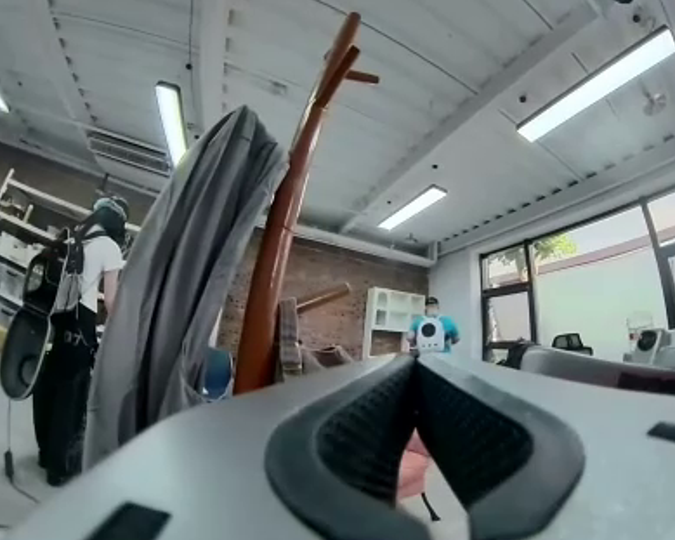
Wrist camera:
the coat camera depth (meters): 0.24
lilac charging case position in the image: No lilac charging case in this image
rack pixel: (281, 216)
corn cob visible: No
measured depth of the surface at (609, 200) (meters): 1.78
